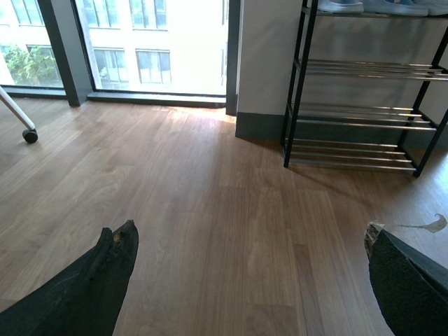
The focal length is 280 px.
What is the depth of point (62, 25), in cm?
143.2
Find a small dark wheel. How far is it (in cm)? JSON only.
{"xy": [30, 134], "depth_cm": 126.1}
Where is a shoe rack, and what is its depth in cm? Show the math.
Location: (407, 120)
Edges: (289, 81), (421, 102)
Apparent span = √((421 - 289)² + (102 - 81)²) = 134 px
Physical span ≈ 54.4 cm
Depth = focal length × physical span / apparent span = 280 × 54.4 / 134 = 113.7 cm
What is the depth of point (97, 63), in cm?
163.2
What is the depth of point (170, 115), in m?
1.550
